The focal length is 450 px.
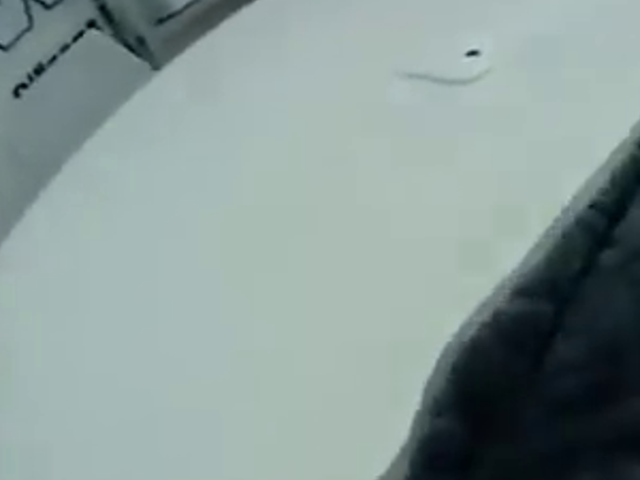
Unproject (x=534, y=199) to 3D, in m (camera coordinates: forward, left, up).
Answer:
(0.175, -0.090, 0.019)

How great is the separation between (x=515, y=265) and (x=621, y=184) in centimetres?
5.3

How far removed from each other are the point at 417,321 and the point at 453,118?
12.8 cm

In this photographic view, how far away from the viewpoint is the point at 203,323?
9.01 inches

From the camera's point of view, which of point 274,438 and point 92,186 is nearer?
point 274,438

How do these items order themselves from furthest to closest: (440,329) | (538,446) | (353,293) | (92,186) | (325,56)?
(92,186)
(325,56)
(353,293)
(440,329)
(538,446)

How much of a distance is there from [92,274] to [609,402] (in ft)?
1.223

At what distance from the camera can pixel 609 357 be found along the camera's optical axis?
0.105 metres

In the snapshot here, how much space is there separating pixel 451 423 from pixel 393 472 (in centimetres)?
3.3

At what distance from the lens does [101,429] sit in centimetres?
22.6

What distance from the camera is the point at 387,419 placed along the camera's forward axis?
0.146m

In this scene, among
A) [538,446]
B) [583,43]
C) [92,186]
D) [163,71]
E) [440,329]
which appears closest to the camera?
[538,446]

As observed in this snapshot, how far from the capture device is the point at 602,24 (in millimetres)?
245

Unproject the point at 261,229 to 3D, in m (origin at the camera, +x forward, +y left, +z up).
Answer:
(0.253, 0.033, 0.006)

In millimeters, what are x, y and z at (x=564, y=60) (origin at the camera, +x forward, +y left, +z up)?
(232, -140, 117)

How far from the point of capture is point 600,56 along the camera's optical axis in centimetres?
22.1

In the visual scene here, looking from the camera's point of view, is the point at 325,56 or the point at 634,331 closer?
the point at 634,331

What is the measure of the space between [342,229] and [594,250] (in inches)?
4.71

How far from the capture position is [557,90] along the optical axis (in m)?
0.215

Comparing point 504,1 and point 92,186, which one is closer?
point 504,1

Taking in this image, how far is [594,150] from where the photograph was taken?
176mm

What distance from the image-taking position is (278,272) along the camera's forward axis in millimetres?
223

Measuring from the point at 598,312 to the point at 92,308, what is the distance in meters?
0.328
